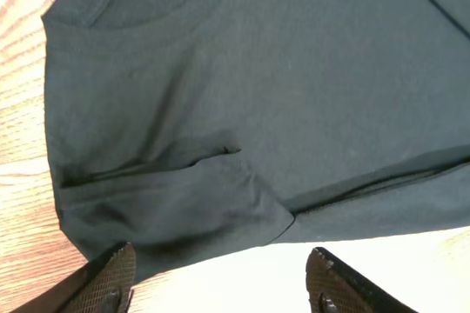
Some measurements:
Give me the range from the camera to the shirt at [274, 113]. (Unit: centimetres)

approx. 24.8 centimetres

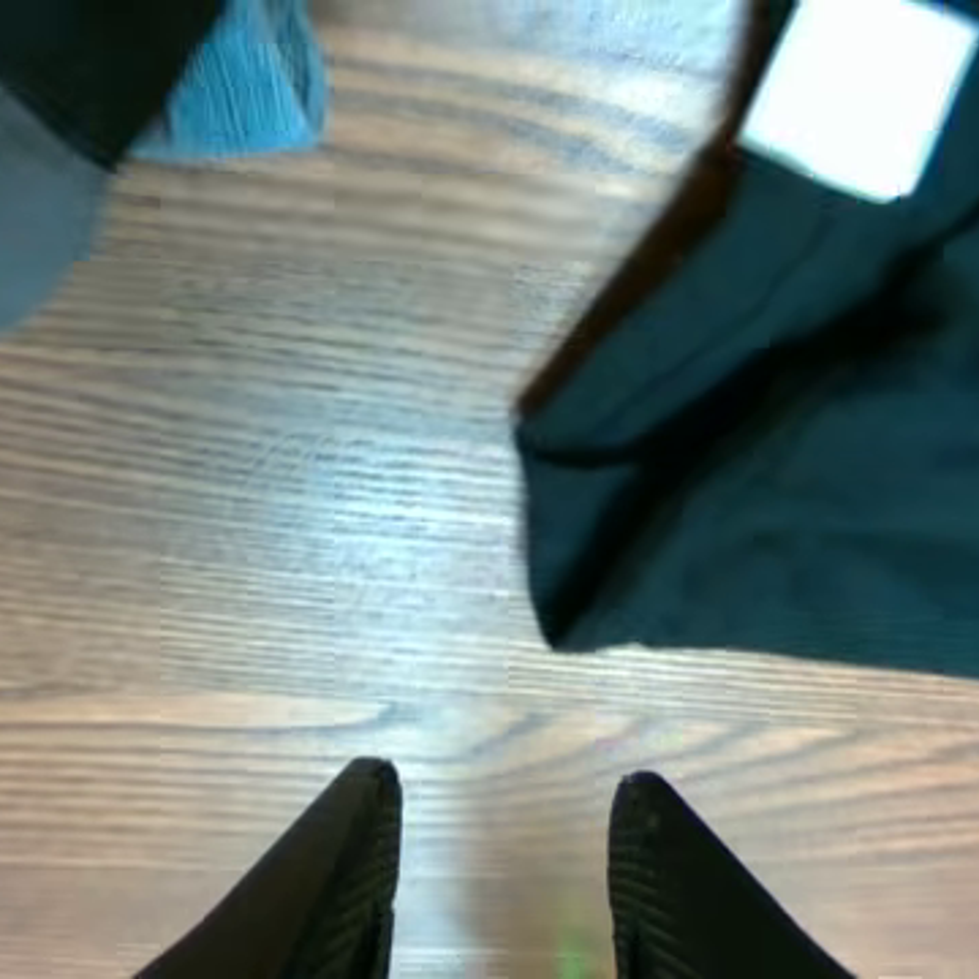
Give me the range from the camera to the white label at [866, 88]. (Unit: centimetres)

approx. 15.7 centimetres

